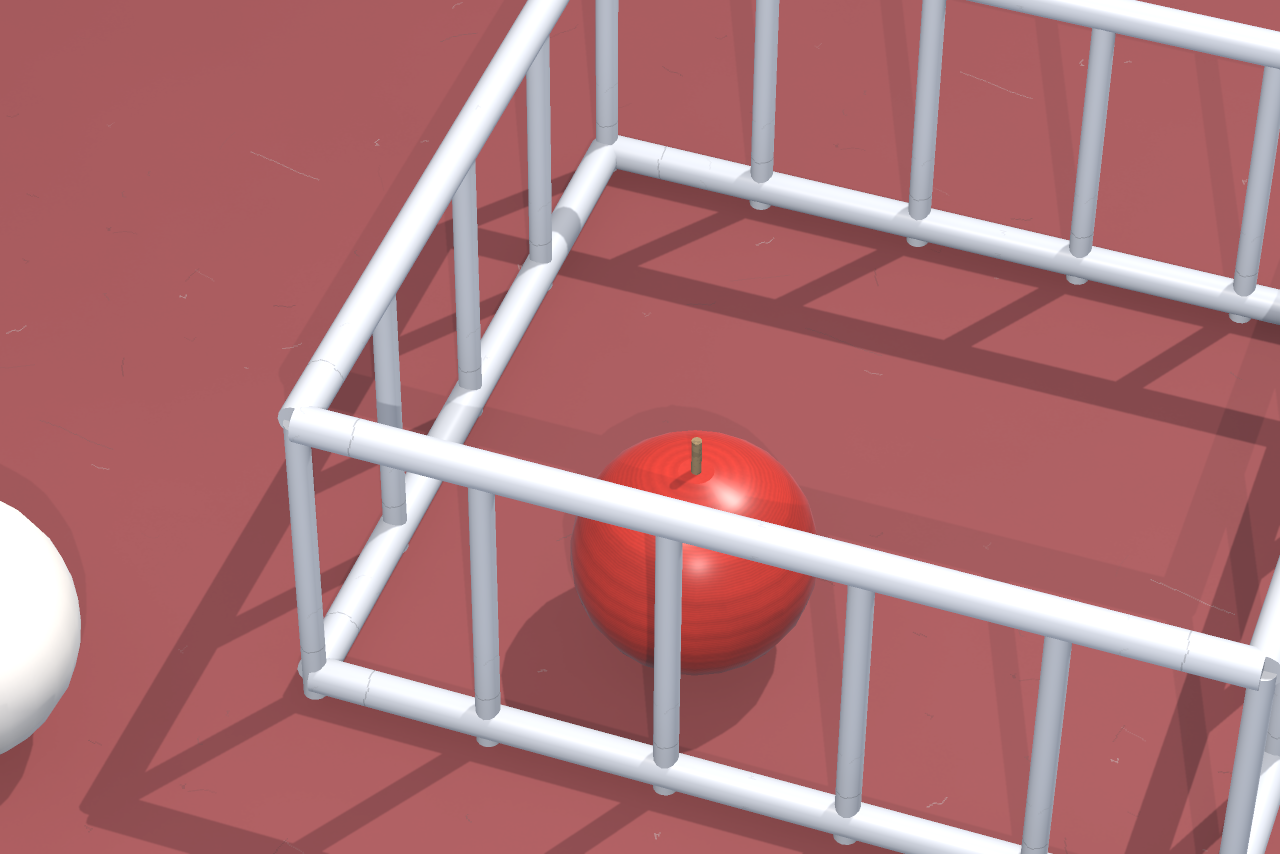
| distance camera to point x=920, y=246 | 43.8 in |
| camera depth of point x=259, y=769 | 38.4 in |
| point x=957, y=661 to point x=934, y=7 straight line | 6.9 in |
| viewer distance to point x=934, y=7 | 41.5 in |
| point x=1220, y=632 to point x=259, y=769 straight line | 9.5 in |
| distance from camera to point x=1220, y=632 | 39.8 in |
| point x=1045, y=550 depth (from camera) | 40.5 in |
